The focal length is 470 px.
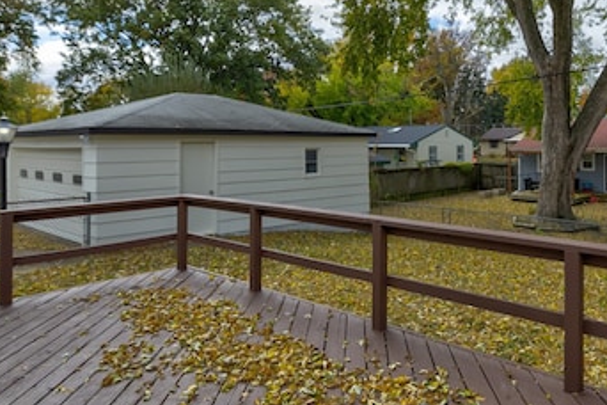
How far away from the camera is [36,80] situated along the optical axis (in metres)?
36.9

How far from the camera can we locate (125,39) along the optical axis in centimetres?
2192

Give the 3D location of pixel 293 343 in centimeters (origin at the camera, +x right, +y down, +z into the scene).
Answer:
(-2, 98, 355)

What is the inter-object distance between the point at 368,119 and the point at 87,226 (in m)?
21.3

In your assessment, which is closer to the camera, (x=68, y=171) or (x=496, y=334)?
(x=496, y=334)

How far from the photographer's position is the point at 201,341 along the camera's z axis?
3.73 meters

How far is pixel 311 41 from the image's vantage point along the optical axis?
2161 centimetres

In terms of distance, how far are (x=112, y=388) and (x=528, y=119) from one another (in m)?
21.7

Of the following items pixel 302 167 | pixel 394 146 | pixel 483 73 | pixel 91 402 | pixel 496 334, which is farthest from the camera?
pixel 483 73

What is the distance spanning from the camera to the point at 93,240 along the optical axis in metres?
9.08

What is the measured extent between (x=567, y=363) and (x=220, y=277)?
3.60 metres

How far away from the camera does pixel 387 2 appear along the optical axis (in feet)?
35.3

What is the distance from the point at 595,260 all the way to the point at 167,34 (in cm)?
2184

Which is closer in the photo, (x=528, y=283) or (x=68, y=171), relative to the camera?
(x=528, y=283)

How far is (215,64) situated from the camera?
2133cm

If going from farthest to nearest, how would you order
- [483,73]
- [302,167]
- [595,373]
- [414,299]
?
[483,73] → [302,167] → [414,299] → [595,373]

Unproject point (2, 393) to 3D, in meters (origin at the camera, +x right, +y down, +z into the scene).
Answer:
(-1.62, 1.03, 3.22)

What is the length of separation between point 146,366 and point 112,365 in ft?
0.73

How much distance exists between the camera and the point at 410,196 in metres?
18.7

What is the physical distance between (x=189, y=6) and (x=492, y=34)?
44.1 ft

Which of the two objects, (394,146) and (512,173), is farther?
(394,146)

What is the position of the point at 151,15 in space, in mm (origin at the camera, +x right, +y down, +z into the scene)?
(-6285, -8193, 21033)

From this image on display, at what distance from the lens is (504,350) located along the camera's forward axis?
4420mm
